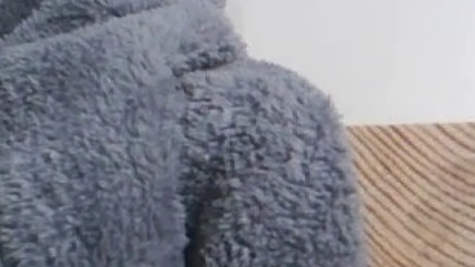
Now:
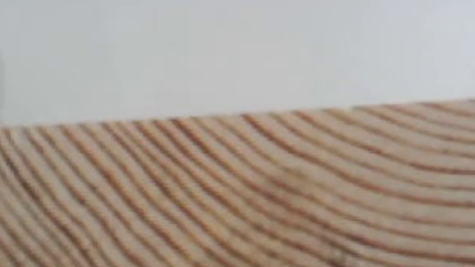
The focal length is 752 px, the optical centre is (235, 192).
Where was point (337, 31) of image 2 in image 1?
out of view
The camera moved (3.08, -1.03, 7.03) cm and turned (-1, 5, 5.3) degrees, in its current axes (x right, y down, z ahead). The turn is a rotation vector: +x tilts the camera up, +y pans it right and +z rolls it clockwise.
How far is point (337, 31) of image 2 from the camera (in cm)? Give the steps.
Match in image 1: out of view, so can't triangulate
Depth by eye ≈ 19.9 cm
